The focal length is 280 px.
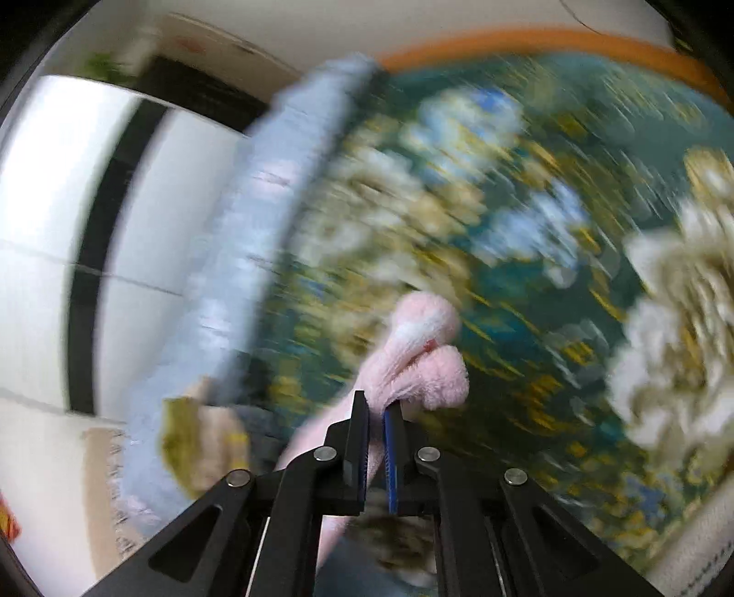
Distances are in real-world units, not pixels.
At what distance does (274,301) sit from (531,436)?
1.771 ft

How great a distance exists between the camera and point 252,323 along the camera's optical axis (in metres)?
0.59

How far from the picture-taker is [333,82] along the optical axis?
1.629 ft

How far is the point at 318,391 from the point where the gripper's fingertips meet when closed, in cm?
32.3

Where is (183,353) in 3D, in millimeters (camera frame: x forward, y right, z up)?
(911, -723, -120)

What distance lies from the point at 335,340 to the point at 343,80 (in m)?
0.61

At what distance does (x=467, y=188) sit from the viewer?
12.25 inches

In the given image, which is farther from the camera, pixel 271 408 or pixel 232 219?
pixel 232 219

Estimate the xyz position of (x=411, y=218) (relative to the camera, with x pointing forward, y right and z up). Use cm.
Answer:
(36.8, 5.6, 14.3)

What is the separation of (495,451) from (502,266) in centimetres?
18.7

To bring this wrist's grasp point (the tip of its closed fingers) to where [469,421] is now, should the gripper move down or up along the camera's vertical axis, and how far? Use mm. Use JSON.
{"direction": "down", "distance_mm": 63}

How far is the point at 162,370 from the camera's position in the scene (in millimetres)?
1118

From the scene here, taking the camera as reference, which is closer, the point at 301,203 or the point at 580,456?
the point at 580,456

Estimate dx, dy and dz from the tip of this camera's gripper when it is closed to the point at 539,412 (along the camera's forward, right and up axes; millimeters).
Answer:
(85, 152, -45)

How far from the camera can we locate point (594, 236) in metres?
0.20

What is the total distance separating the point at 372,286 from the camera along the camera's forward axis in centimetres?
39.2

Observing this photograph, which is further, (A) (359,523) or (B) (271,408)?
(B) (271,408)

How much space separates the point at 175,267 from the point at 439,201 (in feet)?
5.21

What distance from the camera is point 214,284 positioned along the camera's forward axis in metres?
0.73

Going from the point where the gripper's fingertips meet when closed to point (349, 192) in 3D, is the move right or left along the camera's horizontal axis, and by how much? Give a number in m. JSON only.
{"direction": "left", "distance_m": 0.041}

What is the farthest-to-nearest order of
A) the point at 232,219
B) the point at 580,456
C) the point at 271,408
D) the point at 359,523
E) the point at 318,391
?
the point at 232,219 > the point at 271,408 > the point at 318,391 > the point at 359,523 > the point at 580,456

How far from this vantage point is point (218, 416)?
494 millimetres

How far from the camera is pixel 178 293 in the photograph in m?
1.41

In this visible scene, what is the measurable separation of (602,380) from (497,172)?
25.8 cm

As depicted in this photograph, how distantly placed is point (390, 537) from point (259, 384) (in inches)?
15.40

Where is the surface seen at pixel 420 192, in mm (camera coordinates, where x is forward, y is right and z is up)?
(363, 70, 183)

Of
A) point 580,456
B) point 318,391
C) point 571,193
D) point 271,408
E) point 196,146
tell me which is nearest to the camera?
point 580,456
